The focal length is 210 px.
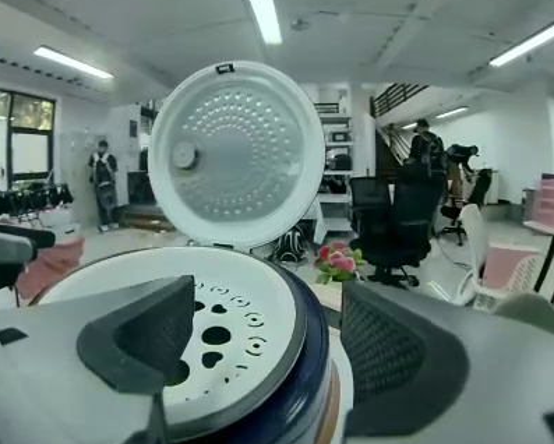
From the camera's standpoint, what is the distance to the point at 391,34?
1.966 meters

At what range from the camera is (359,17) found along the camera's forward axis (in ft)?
5.561

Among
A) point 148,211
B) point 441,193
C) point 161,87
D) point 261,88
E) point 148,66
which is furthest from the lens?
point 148,211

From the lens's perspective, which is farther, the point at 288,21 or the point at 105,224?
the point at 105,224

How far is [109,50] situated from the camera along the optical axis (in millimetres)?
1698

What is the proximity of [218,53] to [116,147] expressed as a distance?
348.4cm

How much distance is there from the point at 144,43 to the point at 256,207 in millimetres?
3384

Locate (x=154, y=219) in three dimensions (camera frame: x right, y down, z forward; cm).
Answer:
(-238.0, 3.4, 374.6)

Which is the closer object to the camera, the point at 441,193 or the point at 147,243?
the point at 441,193

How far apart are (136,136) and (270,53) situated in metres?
4.232

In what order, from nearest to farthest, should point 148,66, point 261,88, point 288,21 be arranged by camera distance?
point 261,88
point 288,21
point 148,66

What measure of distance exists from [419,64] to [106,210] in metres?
6.526

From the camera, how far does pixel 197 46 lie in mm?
2178

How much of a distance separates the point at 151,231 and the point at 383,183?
12.377ft

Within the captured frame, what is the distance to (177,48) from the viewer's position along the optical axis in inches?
84.24

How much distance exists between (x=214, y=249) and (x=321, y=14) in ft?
9.382

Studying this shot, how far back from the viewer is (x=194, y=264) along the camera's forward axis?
256mm

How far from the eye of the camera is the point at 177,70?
282.4 cm

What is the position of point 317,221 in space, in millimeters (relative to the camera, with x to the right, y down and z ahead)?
(487, -1, 2531)

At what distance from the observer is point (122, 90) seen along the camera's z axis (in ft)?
10.722

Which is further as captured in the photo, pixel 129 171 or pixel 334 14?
pixel 129 171

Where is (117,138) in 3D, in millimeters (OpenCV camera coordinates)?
(-3877, -1854, 4005)

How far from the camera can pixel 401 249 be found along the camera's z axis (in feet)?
5.359
